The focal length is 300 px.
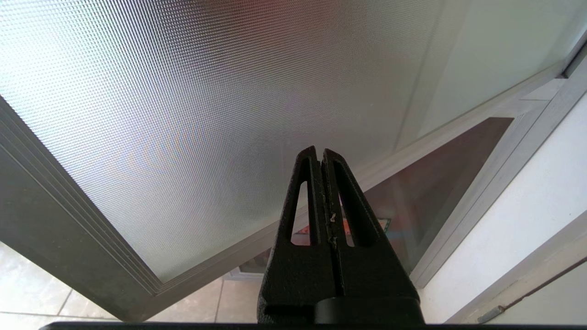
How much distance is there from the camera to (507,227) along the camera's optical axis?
0.622m

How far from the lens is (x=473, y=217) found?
709 millimetres

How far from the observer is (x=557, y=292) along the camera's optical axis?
534 mm

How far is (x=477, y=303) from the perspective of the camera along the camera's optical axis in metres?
0.727

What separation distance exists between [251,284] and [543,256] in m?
0.946

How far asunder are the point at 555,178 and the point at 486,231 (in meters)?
0.231

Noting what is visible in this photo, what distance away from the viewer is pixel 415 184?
2.087 feet

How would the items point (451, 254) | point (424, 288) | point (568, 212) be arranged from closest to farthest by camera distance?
point (568, 212) < point (451, 254) < point (424, 288)

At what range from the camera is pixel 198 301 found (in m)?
1.159

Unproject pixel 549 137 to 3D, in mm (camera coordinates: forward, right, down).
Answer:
(520, 439, -45)

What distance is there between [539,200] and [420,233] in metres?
0.289

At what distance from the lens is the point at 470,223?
2.395ft

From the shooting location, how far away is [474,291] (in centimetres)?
73.5

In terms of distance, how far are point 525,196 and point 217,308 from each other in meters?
1.061

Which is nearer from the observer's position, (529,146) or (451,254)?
(529,146)

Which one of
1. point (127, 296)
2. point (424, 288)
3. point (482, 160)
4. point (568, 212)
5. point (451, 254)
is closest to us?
point (127, 296)

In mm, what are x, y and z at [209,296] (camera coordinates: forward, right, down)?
(1176, -349, 525)

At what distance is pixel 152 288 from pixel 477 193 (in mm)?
662

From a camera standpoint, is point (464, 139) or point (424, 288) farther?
point (424, 288)

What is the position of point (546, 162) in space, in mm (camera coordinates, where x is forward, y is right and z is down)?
(526, 438, -2)

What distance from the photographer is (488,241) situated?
68.6cm

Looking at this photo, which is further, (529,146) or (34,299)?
(34,299)

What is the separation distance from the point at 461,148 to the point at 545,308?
0.340 m
